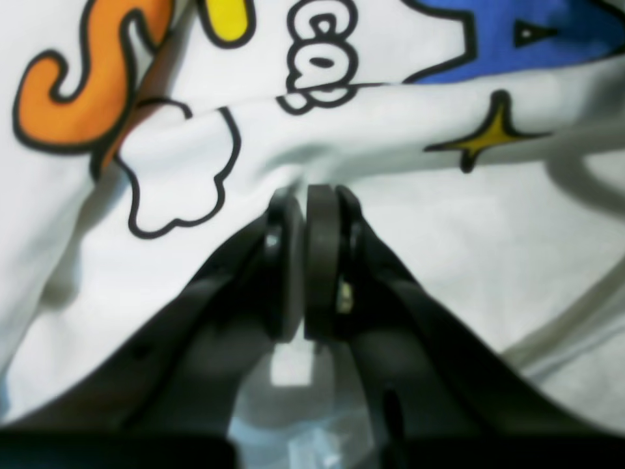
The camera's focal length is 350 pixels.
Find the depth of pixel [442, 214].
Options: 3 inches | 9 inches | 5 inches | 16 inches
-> 5 inches
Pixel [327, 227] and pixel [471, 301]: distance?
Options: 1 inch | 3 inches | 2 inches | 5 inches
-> 3 inches
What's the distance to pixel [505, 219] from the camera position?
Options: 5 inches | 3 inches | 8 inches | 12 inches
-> 5 inches
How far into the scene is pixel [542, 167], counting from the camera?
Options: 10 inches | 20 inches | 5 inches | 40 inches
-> 5 inches
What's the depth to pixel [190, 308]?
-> 3 inches
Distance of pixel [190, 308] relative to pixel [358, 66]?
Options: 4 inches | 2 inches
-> 4 inches
